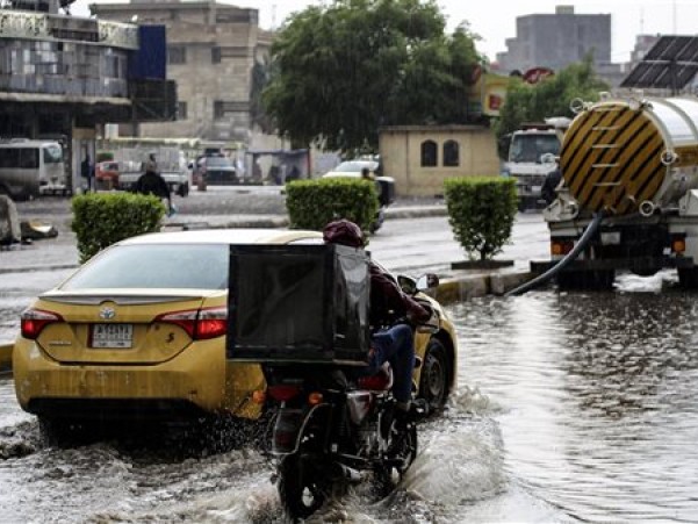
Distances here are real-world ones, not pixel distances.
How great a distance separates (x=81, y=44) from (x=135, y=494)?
68558mm

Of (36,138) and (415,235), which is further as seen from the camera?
(36,138)

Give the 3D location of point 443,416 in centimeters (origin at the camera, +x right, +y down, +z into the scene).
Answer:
(63, 103, 1253)

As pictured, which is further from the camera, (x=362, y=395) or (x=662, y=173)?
(x=662, y=173)

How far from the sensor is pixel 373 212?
28577 millimetres

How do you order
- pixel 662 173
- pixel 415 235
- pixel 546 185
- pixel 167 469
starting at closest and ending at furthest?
pixel 167 469, pixel 662 173, pixel 546 185, pixel 415 235

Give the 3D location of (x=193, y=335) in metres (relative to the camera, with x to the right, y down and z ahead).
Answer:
(-0.91, 0.43, 10.97)

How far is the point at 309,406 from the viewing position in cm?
879

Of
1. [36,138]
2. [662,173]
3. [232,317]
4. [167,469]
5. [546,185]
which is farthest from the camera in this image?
[36,138]

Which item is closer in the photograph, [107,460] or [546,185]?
[107,460]

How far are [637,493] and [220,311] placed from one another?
9.13 feet

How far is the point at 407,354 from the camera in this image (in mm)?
9707

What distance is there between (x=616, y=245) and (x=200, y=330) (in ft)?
46.5

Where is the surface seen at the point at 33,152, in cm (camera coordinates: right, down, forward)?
(-1116, -386, 6674)

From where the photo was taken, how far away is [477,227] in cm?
2708

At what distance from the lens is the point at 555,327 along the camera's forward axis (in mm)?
19631

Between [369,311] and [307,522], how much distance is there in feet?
3.85

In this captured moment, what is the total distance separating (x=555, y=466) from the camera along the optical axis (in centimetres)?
1064

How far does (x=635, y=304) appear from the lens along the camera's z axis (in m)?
22.2

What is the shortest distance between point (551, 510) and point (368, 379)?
1.12 meters

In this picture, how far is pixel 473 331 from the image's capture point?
763 inches

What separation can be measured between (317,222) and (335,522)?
65.2 ft

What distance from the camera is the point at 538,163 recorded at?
53.9 meters
